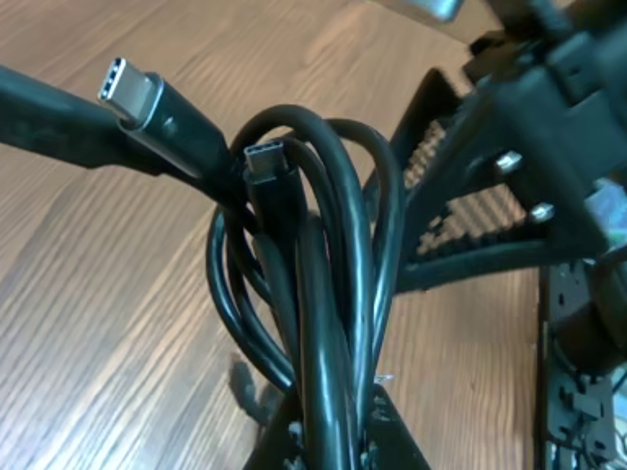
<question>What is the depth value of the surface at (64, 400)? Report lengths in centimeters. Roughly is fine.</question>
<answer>40 centimeters</answer>
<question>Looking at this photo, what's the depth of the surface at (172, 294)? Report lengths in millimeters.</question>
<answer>472 millimeters</answer>
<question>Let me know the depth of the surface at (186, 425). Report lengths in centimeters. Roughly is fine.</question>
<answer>41 centimeters</answer>
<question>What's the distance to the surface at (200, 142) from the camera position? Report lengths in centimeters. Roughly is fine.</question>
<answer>11 centimeters</answer>
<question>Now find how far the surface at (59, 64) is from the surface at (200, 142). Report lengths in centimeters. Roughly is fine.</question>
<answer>59 centimeters</answer>
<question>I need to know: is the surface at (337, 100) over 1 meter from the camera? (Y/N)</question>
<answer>N</answer>
